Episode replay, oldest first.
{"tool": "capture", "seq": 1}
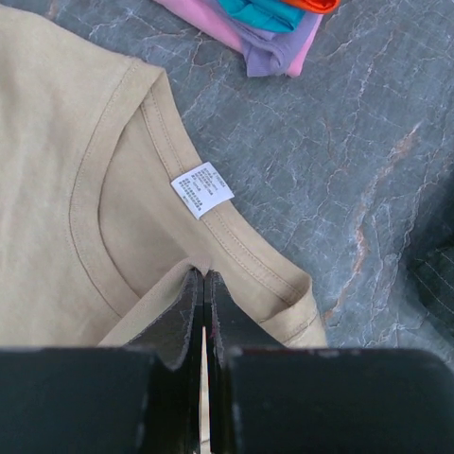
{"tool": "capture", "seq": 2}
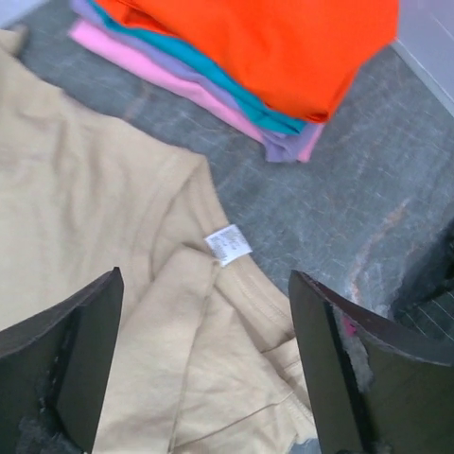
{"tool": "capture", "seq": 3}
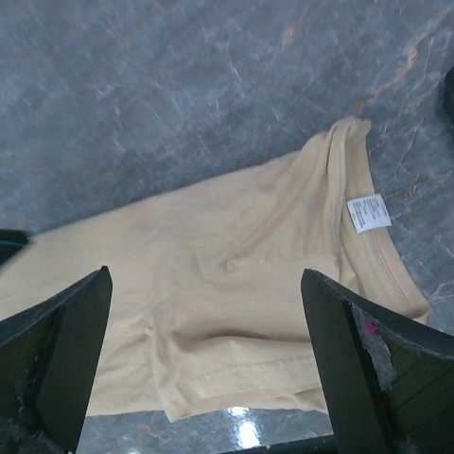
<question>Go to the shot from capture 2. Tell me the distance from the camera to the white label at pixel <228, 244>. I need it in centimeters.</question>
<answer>31.8 centimeters</answer>
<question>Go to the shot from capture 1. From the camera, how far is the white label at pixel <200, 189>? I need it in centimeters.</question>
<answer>23.7 centimeters</answer>
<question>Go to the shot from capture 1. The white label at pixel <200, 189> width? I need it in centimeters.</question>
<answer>3.0 centimeters</answer>
